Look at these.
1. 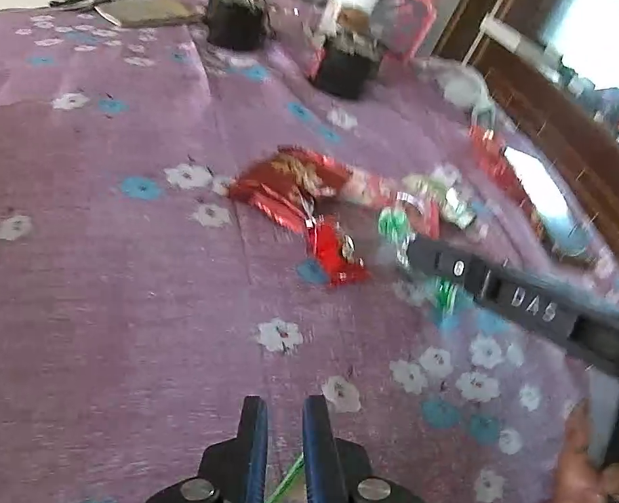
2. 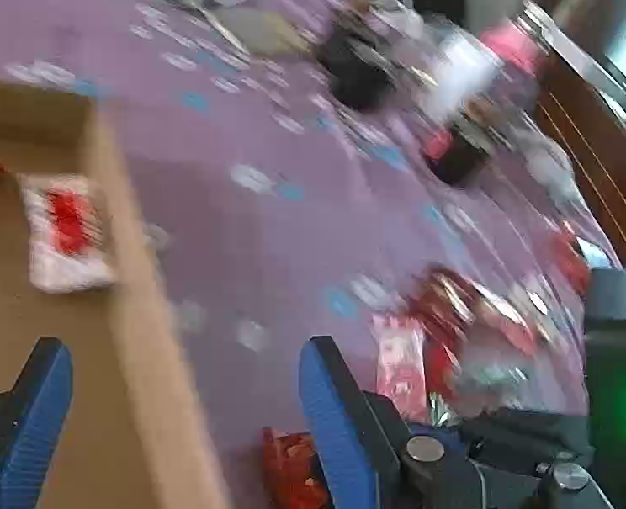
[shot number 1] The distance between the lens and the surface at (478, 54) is 131 cm.
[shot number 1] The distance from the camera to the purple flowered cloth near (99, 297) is 16 cm.
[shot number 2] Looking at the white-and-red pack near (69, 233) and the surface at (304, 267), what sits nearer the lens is the white-and-red pack near (69, 233).
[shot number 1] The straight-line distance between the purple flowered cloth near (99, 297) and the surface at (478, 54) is 154 cm.
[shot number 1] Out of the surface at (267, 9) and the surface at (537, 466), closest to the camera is the surface at (537, 466).
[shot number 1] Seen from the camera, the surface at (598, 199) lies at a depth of 84 cm.
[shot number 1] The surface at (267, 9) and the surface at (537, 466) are 45 cm apart.
